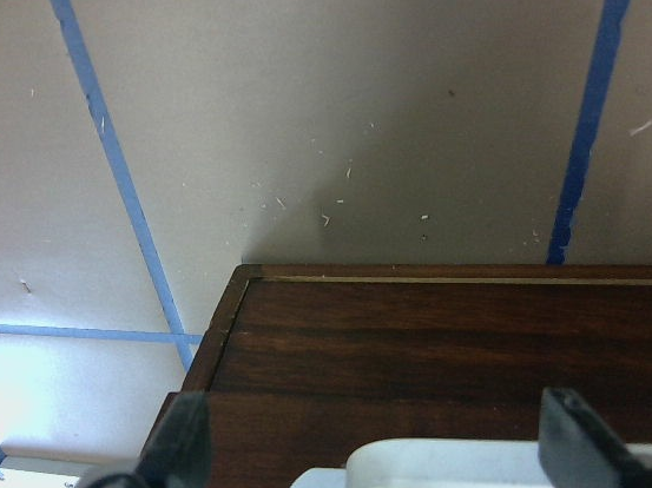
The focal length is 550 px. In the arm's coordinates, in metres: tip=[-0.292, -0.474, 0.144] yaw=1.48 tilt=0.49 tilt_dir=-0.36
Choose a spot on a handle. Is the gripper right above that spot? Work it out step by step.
Handle: pixel (377, 452)
Spot straight below the gripper: (402, 154)
Error right in the image ≈ 0.002 m
Error up in the image ≈ -0.028 m
Image right, in the arm's axes = (cos(yaw), sin(yaw)) = (cos(1.48), sin(1.48)) = (0.091, 0.996)
Image up, in the arm's axes = (-sin(yaw), cos(yaw)) = (-0.996, 0.091)
Move = error right × image right + error up × image up = 0.002 × (0.091, 0.996) + (-0.028) × (-0.996, 0.091) = (0.028, -0.001) m
Goal = tip + move = (-0.292, -0.474) + (0.028, -0.001) = (-0.264, -0.475) m
Length of the move = √(0.028² + (-0.001)²) = 0.028 m
Lined up (within 0.02 m)? 0.028 ≥ 0.02, so no
